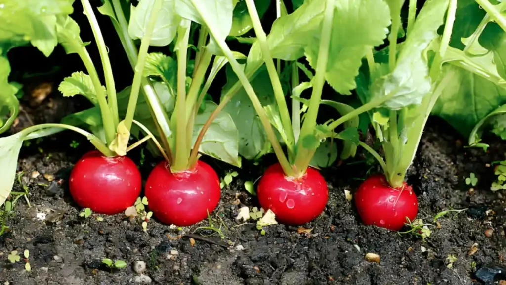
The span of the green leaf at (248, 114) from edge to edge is 0.022 m.
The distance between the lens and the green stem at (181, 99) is 0.290 m.
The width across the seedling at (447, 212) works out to 0.004 m.
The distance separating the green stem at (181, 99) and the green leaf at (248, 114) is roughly 0.041 m.
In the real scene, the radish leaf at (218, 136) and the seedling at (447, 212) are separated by 0.102 m, point to point.
